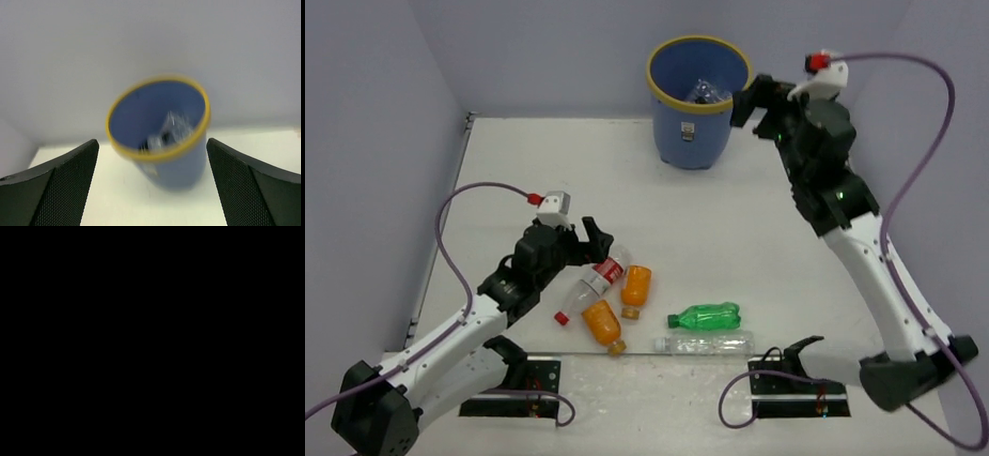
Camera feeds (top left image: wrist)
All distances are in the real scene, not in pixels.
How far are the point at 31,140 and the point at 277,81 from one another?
1030 millimetres

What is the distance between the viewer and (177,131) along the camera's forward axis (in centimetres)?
46.9

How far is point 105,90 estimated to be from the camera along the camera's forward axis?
1.996 ft

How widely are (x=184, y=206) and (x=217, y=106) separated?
330 mm

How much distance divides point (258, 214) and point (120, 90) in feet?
1.842

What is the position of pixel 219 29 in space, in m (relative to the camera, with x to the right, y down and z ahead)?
(0.156, -0.204, 0.436)

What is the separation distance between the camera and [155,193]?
57.2 centimetres

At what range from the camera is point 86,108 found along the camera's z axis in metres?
0.681

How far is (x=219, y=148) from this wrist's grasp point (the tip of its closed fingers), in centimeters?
5.3

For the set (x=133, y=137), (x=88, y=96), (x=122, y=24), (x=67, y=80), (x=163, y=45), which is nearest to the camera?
(x=122, y=24)

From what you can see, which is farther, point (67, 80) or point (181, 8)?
point (67, 80)

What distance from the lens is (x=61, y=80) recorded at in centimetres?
59.5

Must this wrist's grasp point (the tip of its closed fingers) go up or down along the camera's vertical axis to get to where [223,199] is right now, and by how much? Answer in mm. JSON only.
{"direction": "down", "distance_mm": 35}

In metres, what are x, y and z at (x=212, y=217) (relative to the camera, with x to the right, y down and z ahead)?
(0.157, 0.271, 0.491)

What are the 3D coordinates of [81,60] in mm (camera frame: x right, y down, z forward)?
(-209, -159, 529)

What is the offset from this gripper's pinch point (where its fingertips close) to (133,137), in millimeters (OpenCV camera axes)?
(-56, 41, 361)

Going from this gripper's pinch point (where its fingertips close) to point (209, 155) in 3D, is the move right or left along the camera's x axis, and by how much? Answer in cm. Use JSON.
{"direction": "right", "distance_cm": 4.4}

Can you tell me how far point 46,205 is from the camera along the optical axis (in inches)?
3.00

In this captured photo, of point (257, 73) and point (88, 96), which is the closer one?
point (257, 73)

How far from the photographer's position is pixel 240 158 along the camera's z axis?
0.097m

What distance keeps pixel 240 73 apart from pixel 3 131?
3.033 feet

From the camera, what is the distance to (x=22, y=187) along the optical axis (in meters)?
0.062

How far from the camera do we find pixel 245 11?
1.315 ft

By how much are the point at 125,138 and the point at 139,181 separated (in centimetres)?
21.0

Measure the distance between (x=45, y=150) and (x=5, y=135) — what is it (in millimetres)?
162

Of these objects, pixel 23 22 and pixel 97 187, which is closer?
pixel 23 22

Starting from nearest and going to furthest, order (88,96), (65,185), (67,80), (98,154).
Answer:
(65,185), (67,80), (88,96), (98,154)
